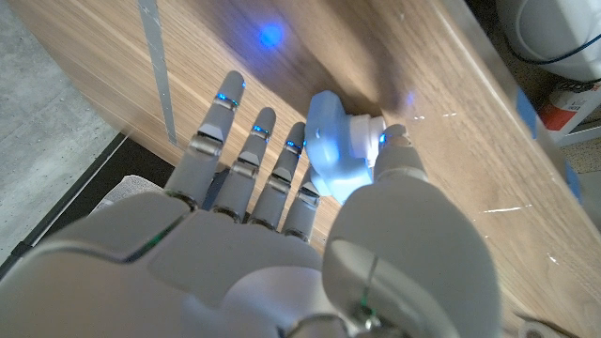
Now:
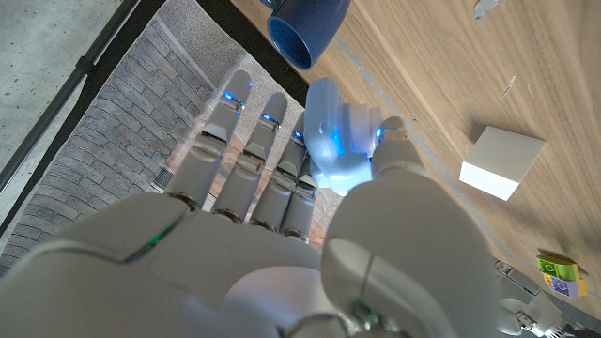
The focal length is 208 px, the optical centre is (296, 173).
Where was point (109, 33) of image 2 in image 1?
[54, 214]
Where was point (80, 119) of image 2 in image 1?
out of view
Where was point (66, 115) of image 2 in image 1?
out of view
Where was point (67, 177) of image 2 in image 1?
out of view
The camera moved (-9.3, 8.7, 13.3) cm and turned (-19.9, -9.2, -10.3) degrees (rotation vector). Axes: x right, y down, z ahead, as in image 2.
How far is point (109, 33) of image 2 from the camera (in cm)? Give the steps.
Match in image 1: (54, 214)
Lens distortion: small, but non-square pixels can throw off triangulation
Depth by eye ≈ 47.1 cm
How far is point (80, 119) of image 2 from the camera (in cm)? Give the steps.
Match in image 1: out of view, so can't triangulate
Depth by eye ≈ 42.6 cm
